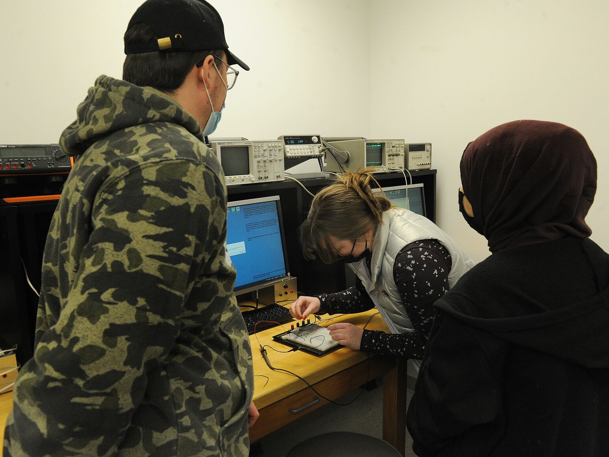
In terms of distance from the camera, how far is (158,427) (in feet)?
2.28

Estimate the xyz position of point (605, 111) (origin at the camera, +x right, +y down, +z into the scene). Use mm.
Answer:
(1440, -561, 2209)

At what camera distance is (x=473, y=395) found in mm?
911

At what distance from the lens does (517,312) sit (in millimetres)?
873

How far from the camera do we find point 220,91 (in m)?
0.87

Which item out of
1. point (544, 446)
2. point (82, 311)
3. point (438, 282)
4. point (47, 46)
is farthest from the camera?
point (47, 46)

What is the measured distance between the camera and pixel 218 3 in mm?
2304

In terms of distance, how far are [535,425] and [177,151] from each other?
834 mm

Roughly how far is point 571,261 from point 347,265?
119cm

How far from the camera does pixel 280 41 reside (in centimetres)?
260

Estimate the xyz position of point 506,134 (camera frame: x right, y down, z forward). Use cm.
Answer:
(41, -19, 93)

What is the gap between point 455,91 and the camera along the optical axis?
8.86ft

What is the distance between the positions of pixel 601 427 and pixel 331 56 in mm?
2467

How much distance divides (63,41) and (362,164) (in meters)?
1.41

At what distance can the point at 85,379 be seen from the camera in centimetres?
59

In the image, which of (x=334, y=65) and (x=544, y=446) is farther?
(x=334, y=65)

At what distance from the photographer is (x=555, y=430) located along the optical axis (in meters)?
0.88

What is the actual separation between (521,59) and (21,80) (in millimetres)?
2352

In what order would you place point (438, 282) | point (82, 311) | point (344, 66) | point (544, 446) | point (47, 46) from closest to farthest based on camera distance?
point (82, 311), point (544, 446), point (438, 282), point (47, 46), point (344, 66)

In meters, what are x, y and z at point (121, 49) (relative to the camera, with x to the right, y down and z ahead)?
(-0.81, -0.80, 2.06)

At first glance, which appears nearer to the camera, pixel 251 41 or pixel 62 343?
pixel 62 343

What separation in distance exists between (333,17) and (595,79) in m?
1.49

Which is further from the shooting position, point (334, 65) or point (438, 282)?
point (334, 65)
